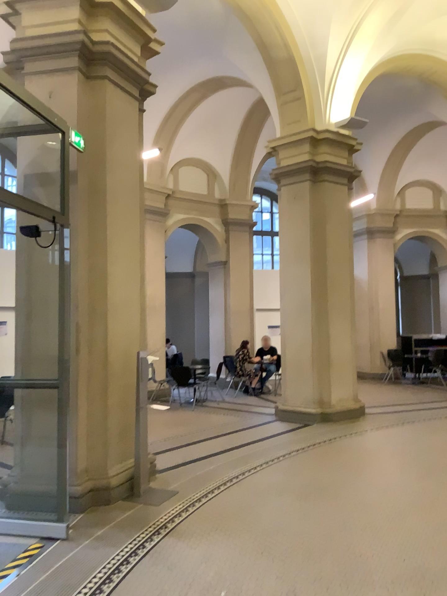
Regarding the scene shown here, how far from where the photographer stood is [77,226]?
179 inches

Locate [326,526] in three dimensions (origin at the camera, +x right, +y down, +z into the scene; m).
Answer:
(0.78, 1.78, 3.84)

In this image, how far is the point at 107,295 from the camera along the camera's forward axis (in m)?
4.79

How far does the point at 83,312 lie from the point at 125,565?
2.19 meters

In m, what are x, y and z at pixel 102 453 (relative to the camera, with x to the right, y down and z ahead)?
(-1.13, 1.46, 4.61)

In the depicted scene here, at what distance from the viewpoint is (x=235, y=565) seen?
326 cm

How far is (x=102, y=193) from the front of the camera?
4.82m

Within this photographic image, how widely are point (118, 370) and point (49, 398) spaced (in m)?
0.68

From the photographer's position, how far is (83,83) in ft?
15.2

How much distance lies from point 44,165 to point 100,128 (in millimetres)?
687

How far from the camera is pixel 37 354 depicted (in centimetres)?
450

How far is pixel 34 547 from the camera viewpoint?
3592 millimetres

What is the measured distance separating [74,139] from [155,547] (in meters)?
3.43

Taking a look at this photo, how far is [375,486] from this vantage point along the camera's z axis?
467 centimetres

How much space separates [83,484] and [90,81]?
3707mm

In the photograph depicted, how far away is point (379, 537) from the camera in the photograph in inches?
144

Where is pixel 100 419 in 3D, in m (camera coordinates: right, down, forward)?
(-1.16, 1.15, 4.65)
